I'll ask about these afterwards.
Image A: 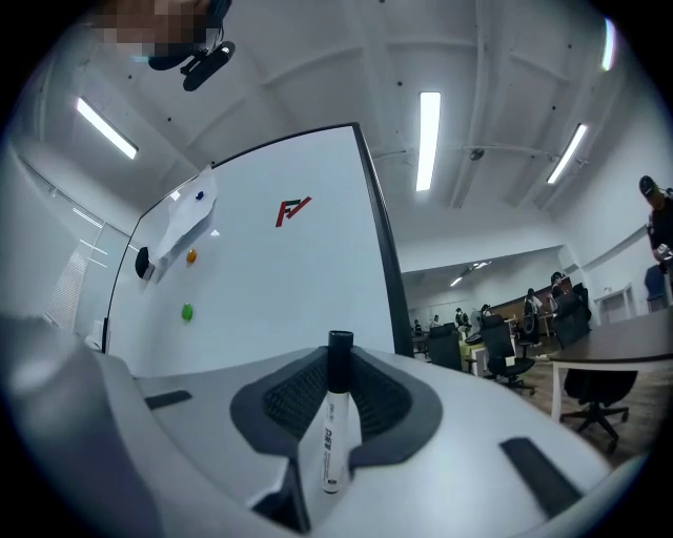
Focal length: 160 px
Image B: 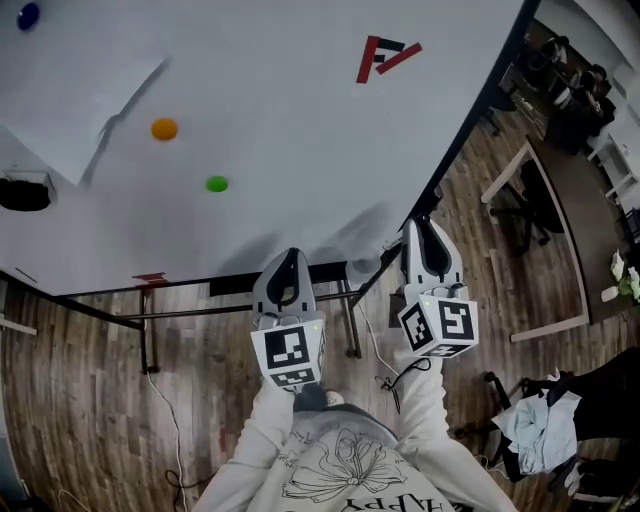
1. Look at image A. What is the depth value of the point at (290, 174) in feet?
~1.0 feet.
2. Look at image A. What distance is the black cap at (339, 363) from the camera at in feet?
~0.3 feet.
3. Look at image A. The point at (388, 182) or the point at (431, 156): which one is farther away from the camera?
The point at (388, 182).
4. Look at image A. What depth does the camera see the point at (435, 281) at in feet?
~12.0 feet.
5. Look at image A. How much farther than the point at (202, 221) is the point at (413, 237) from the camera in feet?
~9.3 feet.
